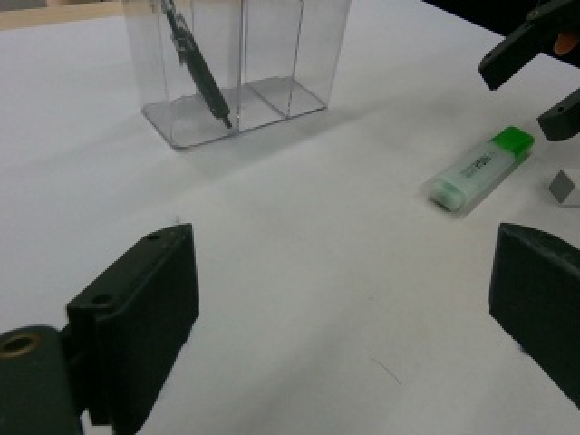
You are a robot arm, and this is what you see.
(1) Tell me how far it is between the marker at pixel (481, 167) and the point at (241, 191). Answer in inches.
Solution: 6.0
(2) Tell me how far it is between the point at (486, 376) and the point at (499, 211). Answer in inches.
Solution: 4.6
(3) Tell me how far it is between the point at (314, 202) and the point at (205, 352). Answer in inches.
Solution: 4.1
(4) Tell me how far it is between the point at (42, 365) and the point at (430, 57). Answer in inches.
Solution: 17.4
(5) If I'm looking through this camera, how far away is the point at (499, 211), in inches?
Solution: 9.5
